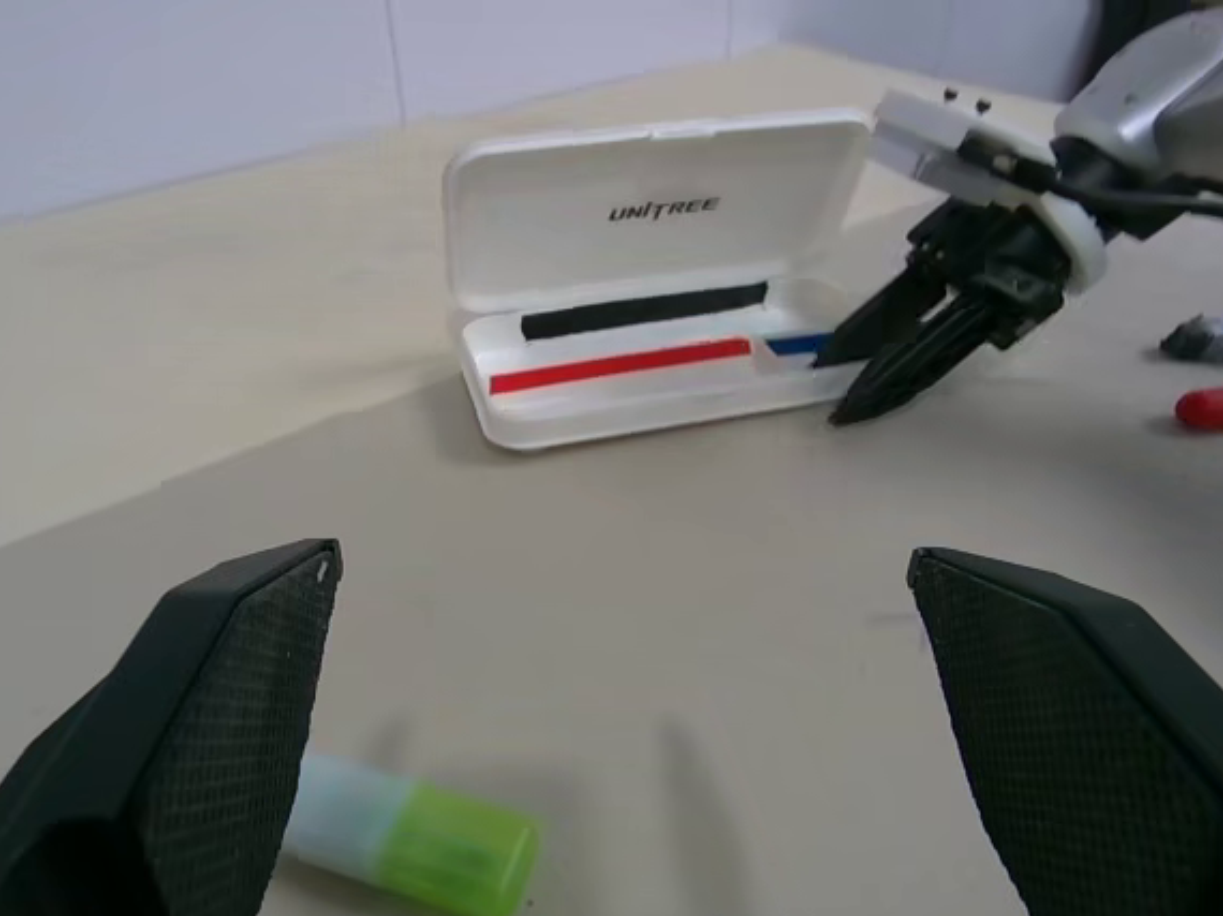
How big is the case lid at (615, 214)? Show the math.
Physical size: about 18.4 cm
Opposite edges: (447, 232), (852, 191)
Size in the image = sqrt((852 - 447)^2 + (232 - 191)^2) = 407 px
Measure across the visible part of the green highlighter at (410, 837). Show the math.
Physical size: about 2.7 cm
Opposite edges: (392, 892), (428, 784)
Size in the image = sqrt((428 - 392)^2 + (892 - 784)^2) = 114 px
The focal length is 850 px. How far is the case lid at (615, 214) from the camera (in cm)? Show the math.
Depth = focal length * physical size / size in the image = 850 * 18.4 / 407 = 38.4 cm
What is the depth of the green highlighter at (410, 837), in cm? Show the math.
Depth = focal length * physical size / size in the image = 850 * 2.7 / 114 = 20.1 cm
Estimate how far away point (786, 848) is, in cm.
21.2
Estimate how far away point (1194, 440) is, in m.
0.347
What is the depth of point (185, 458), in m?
0.359
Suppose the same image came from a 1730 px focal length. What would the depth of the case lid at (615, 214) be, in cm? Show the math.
Depth = focal length * physical size / size in the image = 1730 * 18.4 / 407 = 78.2 cm
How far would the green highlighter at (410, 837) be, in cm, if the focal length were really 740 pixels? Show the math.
Depth = focal length * physical size / size in the image = 740 * 2.7 / 114 = 17.5 cm
